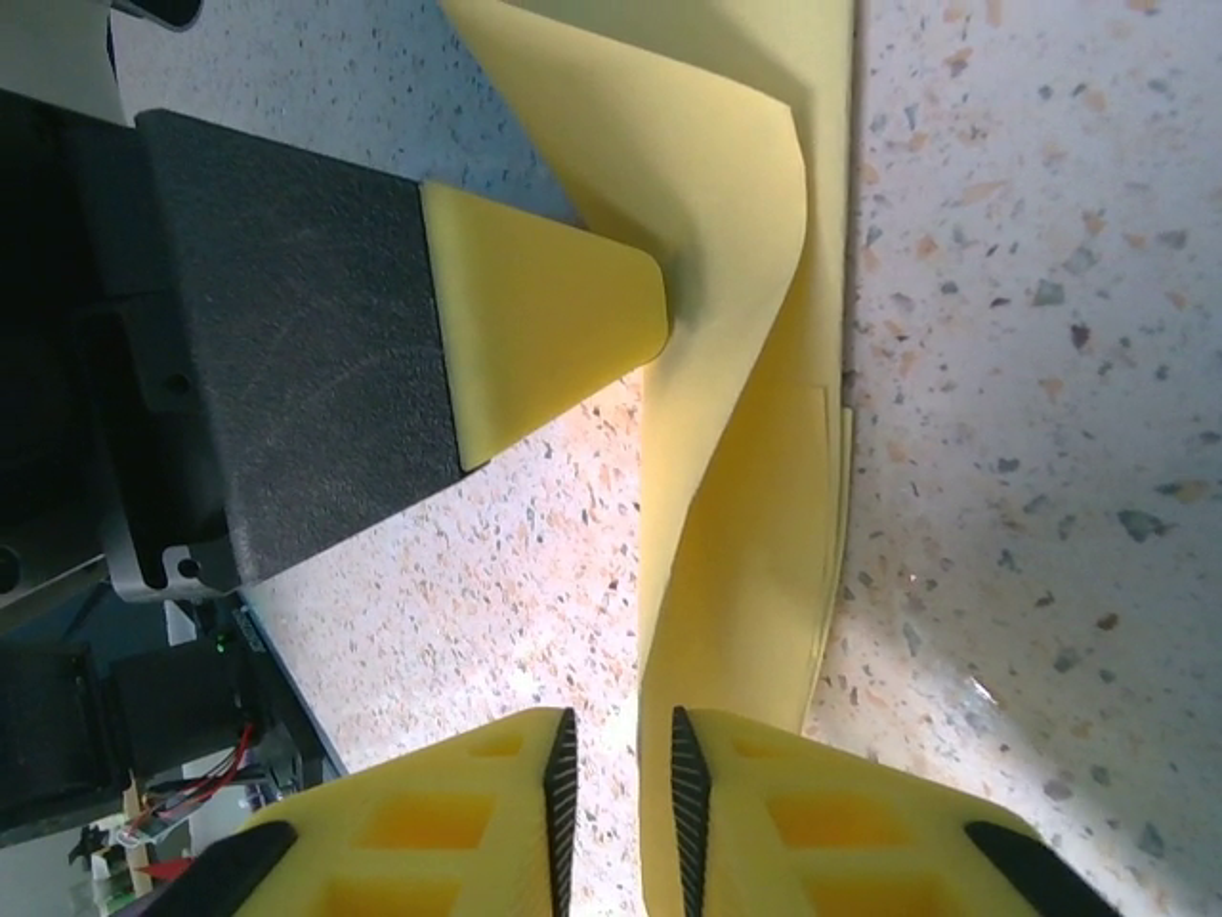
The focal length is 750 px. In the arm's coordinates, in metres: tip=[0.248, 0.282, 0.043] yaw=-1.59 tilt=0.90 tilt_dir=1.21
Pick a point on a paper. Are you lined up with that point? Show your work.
Paper: at (690, 123)
Going straight down, the gripper lands at: (797, 661)
Offset right in the picture ≈ -0.017 m
Offset up in the picture ≈ 0.081 m
Picture right, in the arm's axes = (cos(yaw), sin(yaw)) = (cos(-1.59), sin(-1.59)) = (-0.019, -1.000)
Picture up, in the arm's axes = (-sin(yaw), cos(yaw)) = (1.000, -0.019)
Move = offset right · picture right + offset up · picture up = -0.017 · (-0.019, -1.000) + 0.081 · (1.000, -0.019) = (0.081, 0.015) m
Goal = tip + move = (0.248, 0.282) + (0.081, 0.015) = (0.329, 0.297) m
Length of the move = √(0.081² + 0.015²) = 0.082 m
Lined up (within 0.02 m)? 0.082 ≥ 0.02, so no
